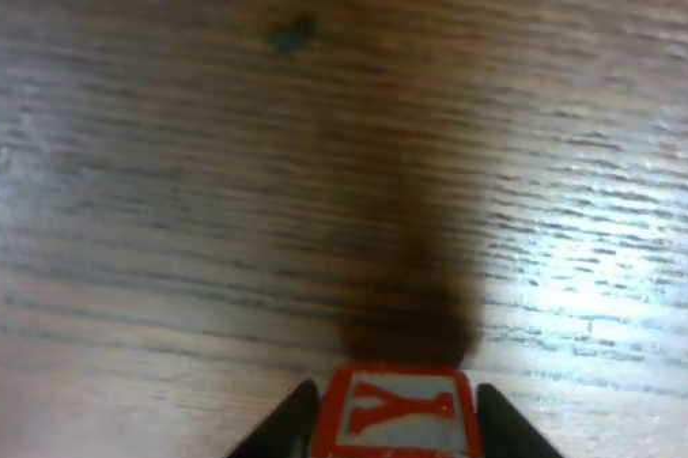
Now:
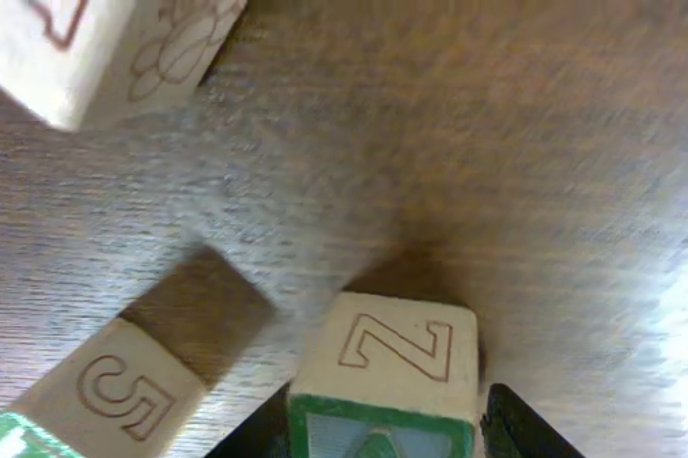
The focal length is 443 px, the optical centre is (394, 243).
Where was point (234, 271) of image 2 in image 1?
out of view
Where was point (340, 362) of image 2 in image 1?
moved
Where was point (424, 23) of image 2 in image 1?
out of view
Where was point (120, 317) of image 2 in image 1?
out of view
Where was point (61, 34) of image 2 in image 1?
out of view
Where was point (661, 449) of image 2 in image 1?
out of view
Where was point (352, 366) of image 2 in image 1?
moved
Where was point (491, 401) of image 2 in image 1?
on the gripper
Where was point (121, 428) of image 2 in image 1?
out of view
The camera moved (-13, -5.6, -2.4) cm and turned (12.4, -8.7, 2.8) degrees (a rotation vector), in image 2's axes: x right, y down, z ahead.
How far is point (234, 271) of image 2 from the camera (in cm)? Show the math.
In image 1: out of view, so can't triangulate
Depth by eye ≈ 9.8 cm
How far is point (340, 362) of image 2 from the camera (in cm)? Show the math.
In image 1: it moved, so can't triangulate
Depth by eye ≈ 7.5 cm
